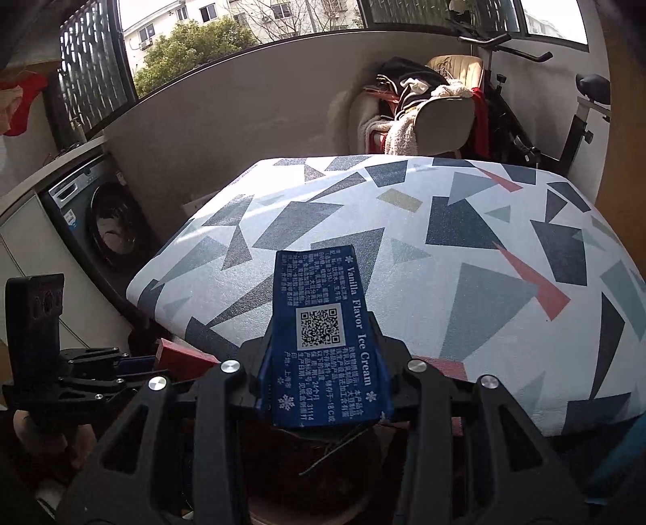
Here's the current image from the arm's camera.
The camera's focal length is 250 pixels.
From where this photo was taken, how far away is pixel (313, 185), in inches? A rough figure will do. 21
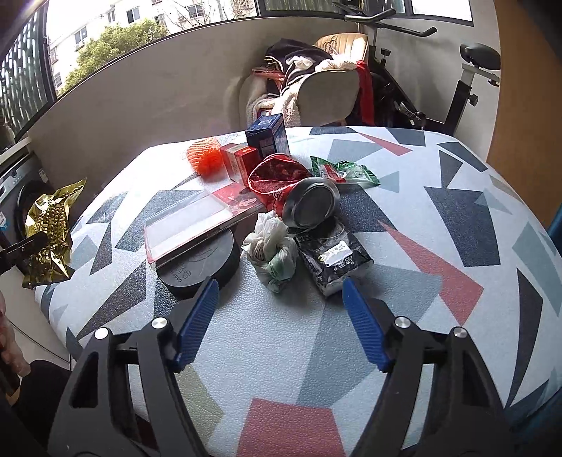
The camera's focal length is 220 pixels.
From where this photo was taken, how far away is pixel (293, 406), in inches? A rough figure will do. 4
